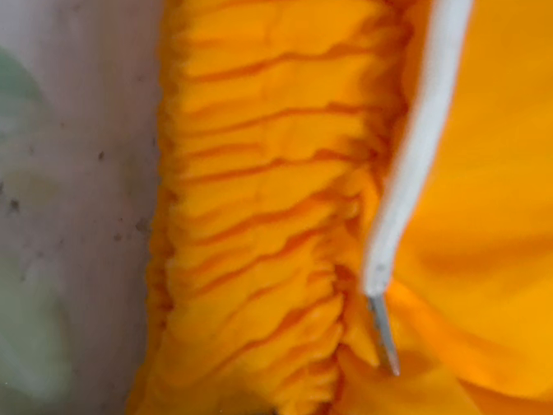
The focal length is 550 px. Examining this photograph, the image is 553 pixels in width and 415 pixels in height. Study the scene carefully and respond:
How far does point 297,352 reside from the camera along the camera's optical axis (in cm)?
10.1

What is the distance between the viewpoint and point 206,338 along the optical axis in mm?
92

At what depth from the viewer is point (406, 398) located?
10.9cm

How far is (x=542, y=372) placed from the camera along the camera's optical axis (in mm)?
127

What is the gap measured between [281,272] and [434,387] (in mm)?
36

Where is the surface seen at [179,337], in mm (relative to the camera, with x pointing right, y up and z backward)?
(-16, -19, -90)

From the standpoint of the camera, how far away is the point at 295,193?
9.0cm

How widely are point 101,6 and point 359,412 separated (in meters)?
0.080

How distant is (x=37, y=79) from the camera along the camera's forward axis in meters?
0.079

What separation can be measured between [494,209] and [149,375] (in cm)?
6.6

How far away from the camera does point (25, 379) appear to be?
0.296 ft

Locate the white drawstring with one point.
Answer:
(447,50)

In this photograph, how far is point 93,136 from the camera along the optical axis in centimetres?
8.6

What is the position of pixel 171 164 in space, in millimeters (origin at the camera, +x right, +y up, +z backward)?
(-17, 6, -84)

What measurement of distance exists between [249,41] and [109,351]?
57 millimetres
